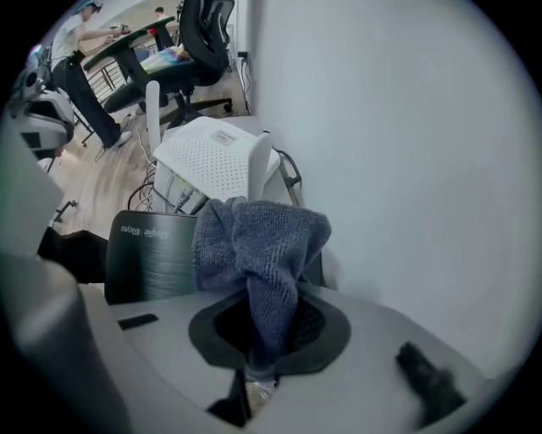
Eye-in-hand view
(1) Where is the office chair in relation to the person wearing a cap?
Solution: The office chair is next to the person, on their right in the view.
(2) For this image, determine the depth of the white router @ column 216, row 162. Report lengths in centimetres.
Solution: 15.3 centimeters
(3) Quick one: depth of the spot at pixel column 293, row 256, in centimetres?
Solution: 7.6 centimeters
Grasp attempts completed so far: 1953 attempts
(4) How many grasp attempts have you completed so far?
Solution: I have completed 1953 grasp attempts so far.
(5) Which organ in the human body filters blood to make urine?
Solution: The kidneys
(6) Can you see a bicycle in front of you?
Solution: No
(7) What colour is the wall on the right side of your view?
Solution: White
